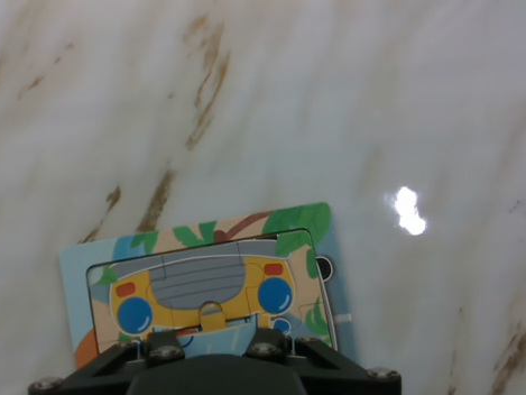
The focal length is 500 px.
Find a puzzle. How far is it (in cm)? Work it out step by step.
Position in the image: (212, 279)
Edge pixels: (69, 322), (341, 279)
Size in the image = √((341 - 69)² + (322 - 279)²) = 275 px
Real size ≈ 14.5 cm
Distance from the camera = focal length · real size / size in the image = 500 · 14.5 / 275 = 26.4 cm
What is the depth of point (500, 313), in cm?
27.6
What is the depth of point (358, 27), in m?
0.284
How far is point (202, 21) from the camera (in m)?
0.282
